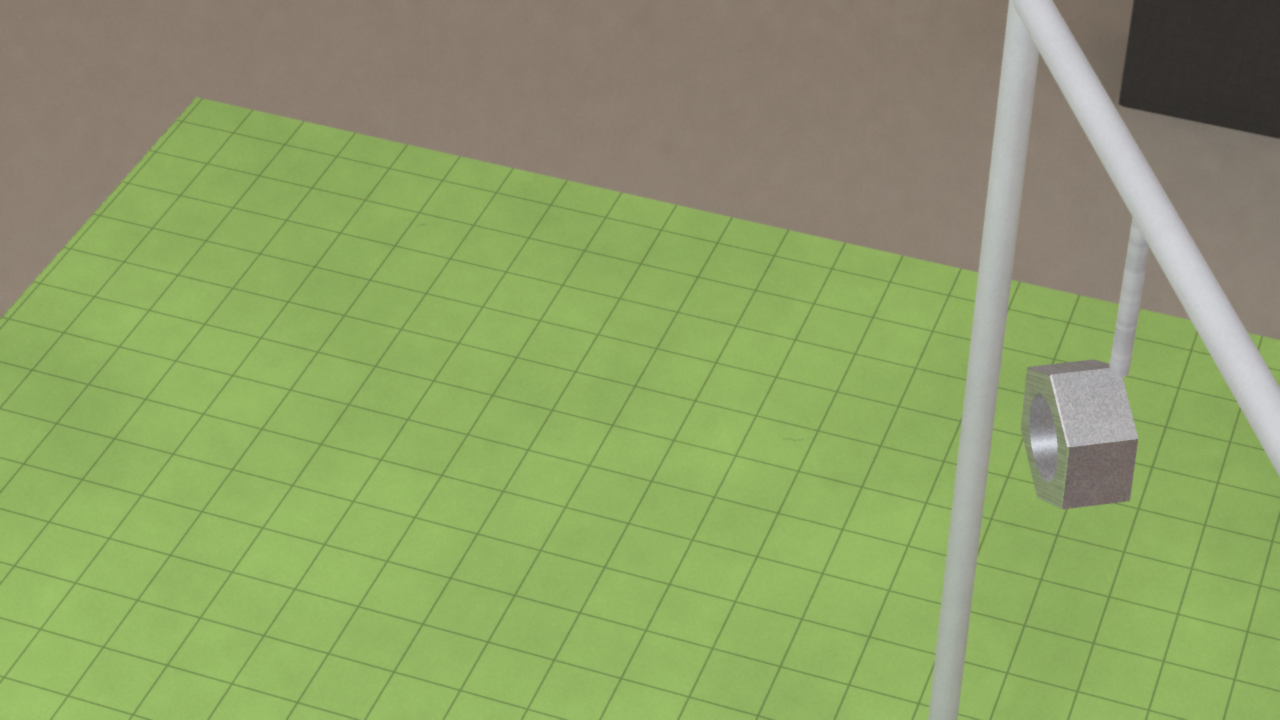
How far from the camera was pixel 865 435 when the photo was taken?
2.881 feet

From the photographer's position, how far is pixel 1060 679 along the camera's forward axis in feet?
2.609

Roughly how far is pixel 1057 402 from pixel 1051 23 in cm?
7.5

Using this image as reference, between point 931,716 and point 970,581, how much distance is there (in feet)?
0.155

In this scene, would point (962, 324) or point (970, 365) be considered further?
point (962, 324)

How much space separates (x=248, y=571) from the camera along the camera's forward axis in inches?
32.54

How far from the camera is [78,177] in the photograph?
2.308m

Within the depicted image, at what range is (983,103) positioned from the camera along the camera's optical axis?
240.9 centimetres

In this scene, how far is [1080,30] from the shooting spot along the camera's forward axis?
2503 mm

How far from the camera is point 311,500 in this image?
851mm

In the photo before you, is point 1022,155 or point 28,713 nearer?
point 1022,155

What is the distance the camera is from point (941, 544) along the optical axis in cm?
83.9

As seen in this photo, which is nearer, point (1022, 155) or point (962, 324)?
point (1022, 155)

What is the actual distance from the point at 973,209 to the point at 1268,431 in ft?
6.113

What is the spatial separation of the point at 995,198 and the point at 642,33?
76.39 inches

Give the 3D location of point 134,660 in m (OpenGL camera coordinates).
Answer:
(-0.147, -0.088, -0.797)

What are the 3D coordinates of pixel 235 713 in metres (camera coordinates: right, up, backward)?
(-0.116, -0.101, -0.781)
